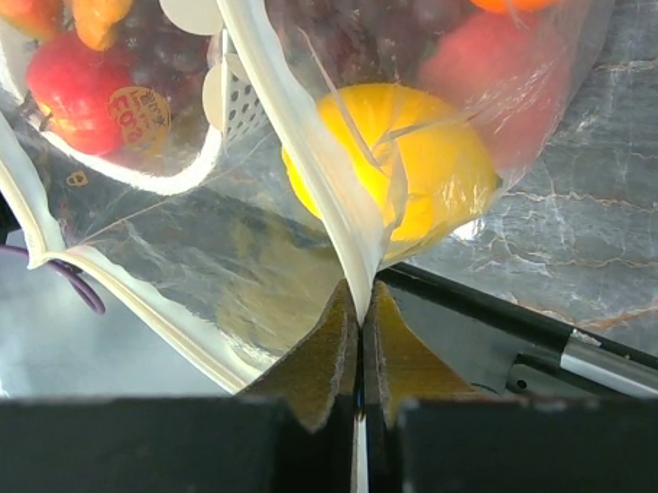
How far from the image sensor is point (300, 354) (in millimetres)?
95

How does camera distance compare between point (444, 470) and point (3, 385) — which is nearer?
point (444, 470)

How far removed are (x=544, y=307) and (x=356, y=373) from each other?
27.5 centimetres

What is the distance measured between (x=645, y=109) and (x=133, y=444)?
29.0cm

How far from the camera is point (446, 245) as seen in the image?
1.166ft

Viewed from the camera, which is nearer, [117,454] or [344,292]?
[117,454]

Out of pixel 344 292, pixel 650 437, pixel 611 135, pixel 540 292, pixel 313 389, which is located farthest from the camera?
pixel 540 292

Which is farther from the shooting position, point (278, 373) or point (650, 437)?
point (278, 373)

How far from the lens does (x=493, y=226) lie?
1.086 ft

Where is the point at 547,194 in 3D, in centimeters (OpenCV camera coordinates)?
(12.1, -2.9, 30.4)

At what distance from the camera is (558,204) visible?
0.302 metres

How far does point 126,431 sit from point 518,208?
1.016 ft

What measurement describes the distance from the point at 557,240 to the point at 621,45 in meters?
0.109

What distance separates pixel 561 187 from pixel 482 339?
0.382 ft

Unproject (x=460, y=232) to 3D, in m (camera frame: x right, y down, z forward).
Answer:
(0.082, -0.009, 0.346)

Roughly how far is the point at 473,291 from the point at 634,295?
0.098m

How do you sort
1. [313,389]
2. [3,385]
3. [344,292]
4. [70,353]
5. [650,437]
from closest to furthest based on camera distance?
[650,437] → [313,389] → [344,292] → [70,353] → [3,385]

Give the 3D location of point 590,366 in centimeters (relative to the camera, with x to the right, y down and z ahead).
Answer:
(15.3, 7.0, 32.4)

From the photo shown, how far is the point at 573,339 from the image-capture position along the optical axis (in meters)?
0.328

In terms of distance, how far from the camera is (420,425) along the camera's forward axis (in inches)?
1.31

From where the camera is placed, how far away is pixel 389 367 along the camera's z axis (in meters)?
0.088

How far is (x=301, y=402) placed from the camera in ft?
0.243

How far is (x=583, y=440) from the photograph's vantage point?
31 millimetres
